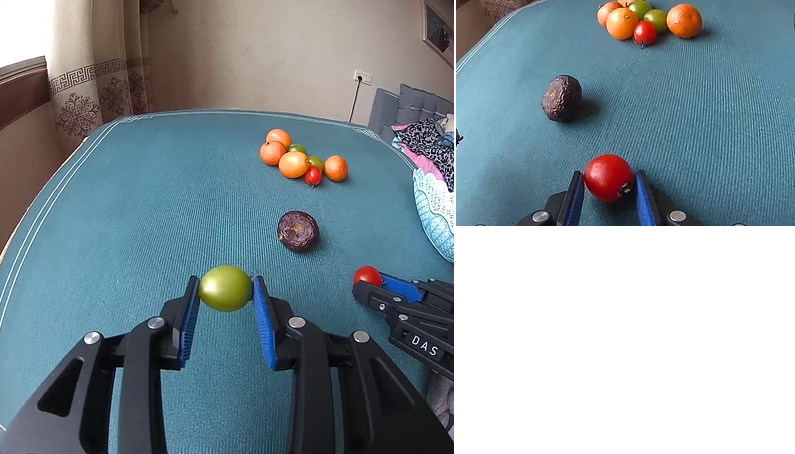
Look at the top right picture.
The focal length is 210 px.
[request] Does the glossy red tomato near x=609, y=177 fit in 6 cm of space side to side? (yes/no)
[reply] yes
